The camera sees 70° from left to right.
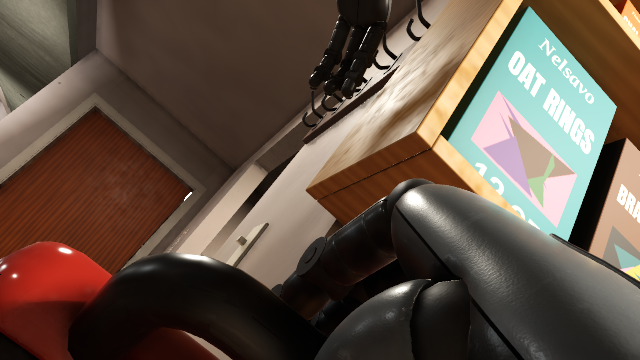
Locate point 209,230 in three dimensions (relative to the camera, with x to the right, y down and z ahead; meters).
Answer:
(-0.570, 0.260, 2.357)

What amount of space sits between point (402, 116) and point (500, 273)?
333 millimetres

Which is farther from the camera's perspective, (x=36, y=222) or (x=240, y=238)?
(x=36, y=222)

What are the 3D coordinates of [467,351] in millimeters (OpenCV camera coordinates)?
(24, 28, 75)

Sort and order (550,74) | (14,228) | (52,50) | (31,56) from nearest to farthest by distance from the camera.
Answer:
(550,74) < (14,228) < (52,50) < (31,56)

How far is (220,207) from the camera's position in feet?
7.911

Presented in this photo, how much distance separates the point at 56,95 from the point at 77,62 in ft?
0.979

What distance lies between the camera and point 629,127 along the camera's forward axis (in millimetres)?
597

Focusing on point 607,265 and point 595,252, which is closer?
point 607,265

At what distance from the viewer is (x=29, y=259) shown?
0.517 feet

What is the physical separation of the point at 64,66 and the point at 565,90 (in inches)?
144.55

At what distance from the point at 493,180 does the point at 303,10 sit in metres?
1.734

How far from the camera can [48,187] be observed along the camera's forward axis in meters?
3.106

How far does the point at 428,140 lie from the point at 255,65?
7.331ft

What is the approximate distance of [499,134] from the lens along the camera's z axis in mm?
426

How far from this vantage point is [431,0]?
1403 mm

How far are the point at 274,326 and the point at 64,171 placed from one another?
3520mm

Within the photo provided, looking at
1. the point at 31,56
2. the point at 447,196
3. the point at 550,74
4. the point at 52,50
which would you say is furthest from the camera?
the point at 31,56

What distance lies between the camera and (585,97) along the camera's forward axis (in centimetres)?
50.2

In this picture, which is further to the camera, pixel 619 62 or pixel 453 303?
pixel 619 62

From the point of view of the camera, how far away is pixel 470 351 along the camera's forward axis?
0.074 m

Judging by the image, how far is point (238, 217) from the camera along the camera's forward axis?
3.582 meters

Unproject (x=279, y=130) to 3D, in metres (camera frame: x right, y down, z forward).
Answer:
(-0.249, -0.305, 2.816)
